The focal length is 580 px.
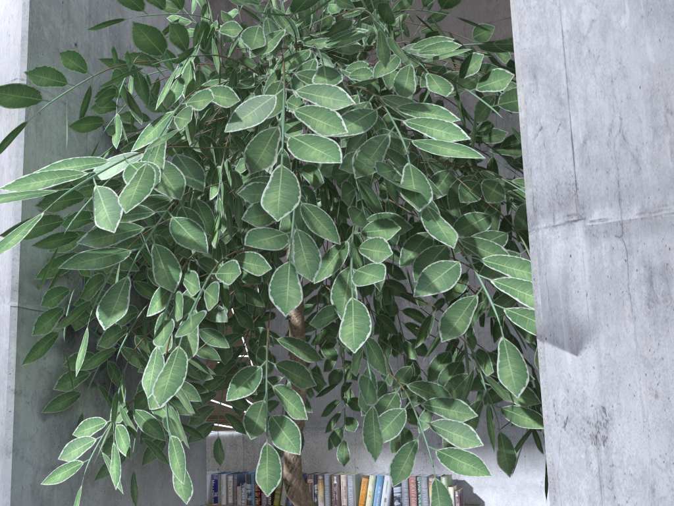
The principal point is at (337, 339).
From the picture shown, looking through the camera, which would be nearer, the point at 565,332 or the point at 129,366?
the point at 565,332

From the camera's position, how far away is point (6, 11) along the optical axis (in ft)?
3.11

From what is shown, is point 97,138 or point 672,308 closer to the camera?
point 672,308

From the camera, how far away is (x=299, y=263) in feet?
2.19

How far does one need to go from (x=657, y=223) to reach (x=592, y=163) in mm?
87

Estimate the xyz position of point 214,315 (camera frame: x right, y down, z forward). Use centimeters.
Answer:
(-24, -5, 113)

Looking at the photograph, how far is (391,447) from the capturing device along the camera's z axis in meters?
1.30

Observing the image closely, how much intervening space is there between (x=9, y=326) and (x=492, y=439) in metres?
0.72

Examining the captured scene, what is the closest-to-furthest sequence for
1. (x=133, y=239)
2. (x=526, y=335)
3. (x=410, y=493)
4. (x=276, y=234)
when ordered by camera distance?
(x=276, y=234), (x=526, y=335), (x=133, y=239), (x=410, y=493)

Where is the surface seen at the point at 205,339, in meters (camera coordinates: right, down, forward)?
(-0.24, 0.00, 1.03)

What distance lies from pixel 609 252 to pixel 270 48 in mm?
448

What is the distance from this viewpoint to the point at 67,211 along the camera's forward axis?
0.98 m

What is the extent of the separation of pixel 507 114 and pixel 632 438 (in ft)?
13.1

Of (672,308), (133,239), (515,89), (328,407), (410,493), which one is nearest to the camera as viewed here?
(672,308)

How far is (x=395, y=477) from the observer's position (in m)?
0.70

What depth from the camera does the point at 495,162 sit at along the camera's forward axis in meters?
0.93

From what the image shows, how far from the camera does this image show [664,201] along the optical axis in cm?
55

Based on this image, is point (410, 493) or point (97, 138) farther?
point (410, 493)

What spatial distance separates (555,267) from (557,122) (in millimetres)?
153

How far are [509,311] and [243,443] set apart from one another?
4.13 m

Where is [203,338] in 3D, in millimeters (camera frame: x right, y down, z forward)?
(-239, -2, 1030)

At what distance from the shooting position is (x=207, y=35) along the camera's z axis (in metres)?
0.77

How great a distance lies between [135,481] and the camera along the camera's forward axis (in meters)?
0.93
